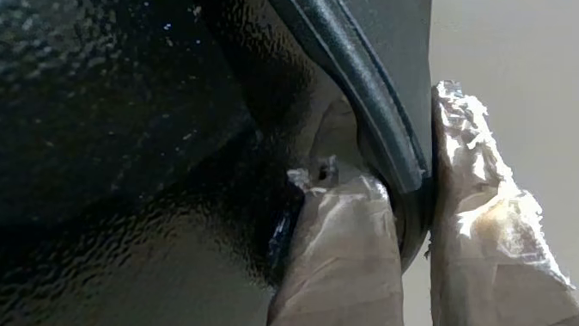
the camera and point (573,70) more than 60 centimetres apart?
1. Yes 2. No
2.
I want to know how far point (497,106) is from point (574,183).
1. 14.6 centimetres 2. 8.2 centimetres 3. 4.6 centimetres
2.
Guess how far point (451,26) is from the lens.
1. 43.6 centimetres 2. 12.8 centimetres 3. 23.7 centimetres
1.
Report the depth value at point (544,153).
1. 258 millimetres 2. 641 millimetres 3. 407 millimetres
3.
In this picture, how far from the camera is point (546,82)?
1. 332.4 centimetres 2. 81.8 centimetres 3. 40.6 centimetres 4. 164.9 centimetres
3.
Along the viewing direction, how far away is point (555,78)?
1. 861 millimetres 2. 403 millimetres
2.
